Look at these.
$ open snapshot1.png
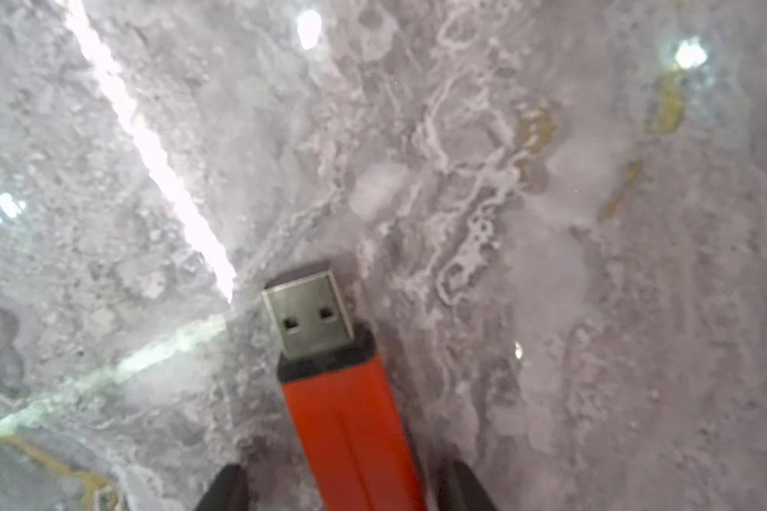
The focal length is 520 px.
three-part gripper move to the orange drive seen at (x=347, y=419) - right by 0 cm, up by 2 cm, back by 0 cm
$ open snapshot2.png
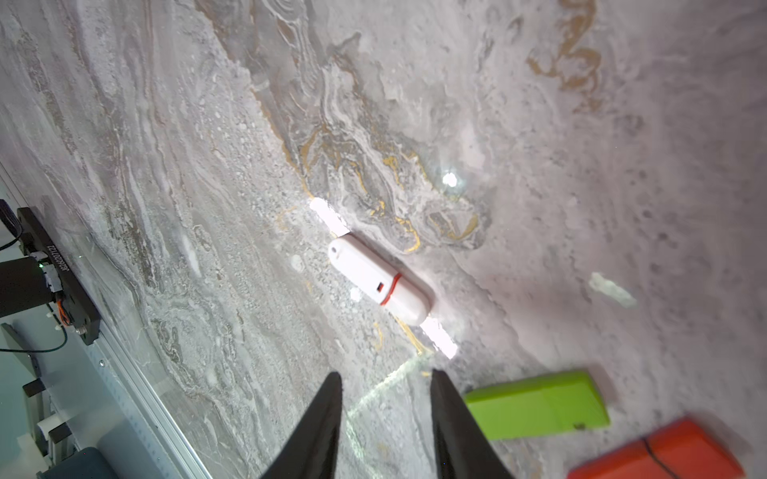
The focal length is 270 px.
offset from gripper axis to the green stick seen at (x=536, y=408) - right by 6 cm, down by 2 cm
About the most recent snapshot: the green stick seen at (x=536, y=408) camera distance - 11 cm
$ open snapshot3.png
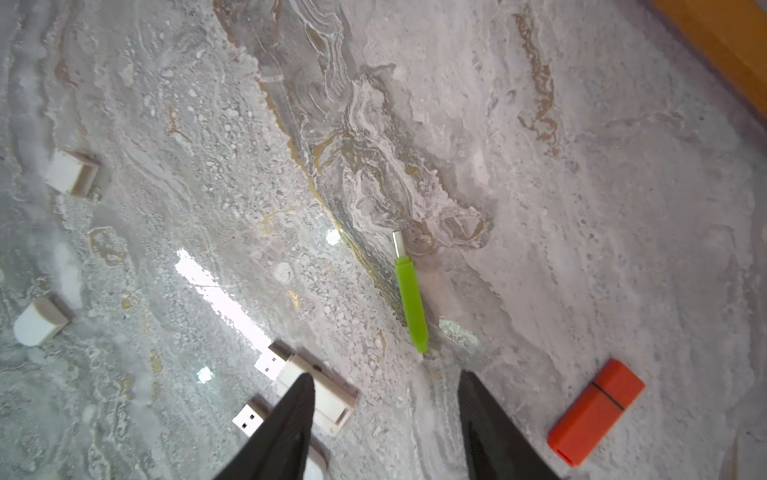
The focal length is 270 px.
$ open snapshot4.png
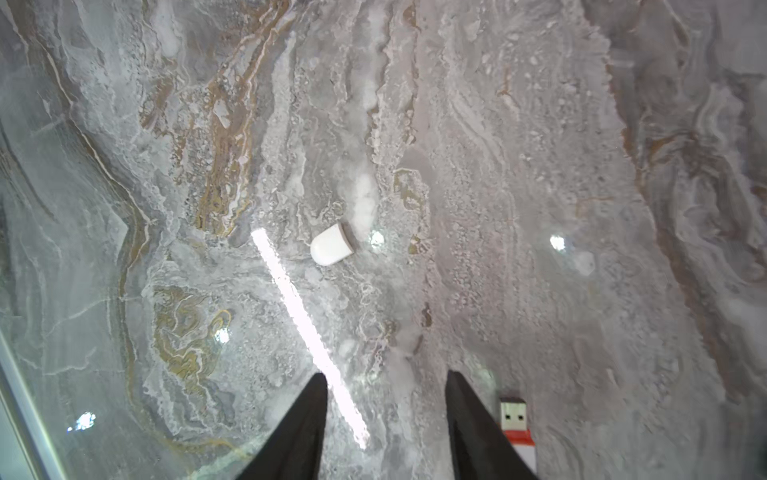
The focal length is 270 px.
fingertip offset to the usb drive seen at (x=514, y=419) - right by 6 cm, down by 4 cm, forward by 2 cm
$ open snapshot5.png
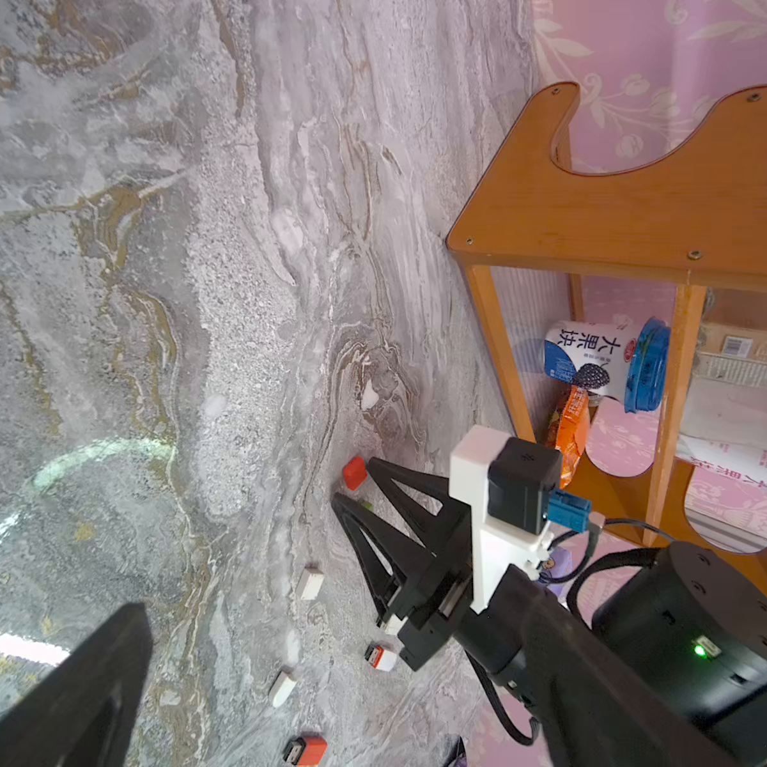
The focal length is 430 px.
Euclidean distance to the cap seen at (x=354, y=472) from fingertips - 22 cm
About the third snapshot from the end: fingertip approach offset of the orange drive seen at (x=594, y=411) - 2 cm
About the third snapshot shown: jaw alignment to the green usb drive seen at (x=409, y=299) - right by 1 cm, up by 1 cm
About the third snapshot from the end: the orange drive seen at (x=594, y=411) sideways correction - right by 11 cm
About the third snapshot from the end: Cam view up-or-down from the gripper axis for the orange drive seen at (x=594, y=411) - down
